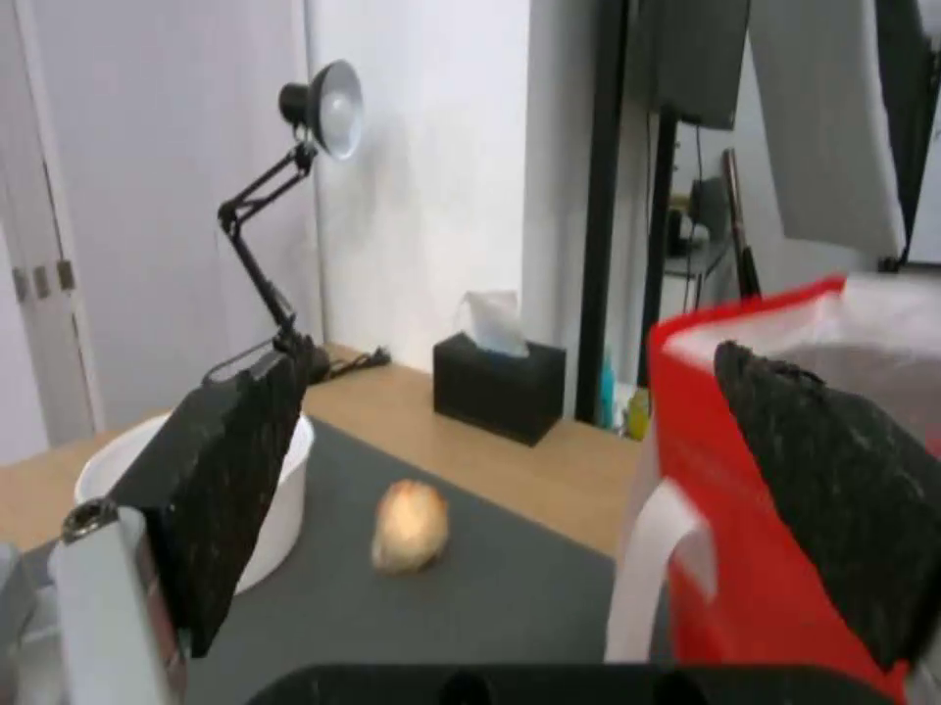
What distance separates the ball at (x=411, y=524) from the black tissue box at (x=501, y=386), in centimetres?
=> About 29.5 cm
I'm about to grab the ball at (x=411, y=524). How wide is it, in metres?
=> About 0.084 m
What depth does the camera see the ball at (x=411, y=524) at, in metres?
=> About 0.522 m
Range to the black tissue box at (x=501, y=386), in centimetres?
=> About 77.5 cm
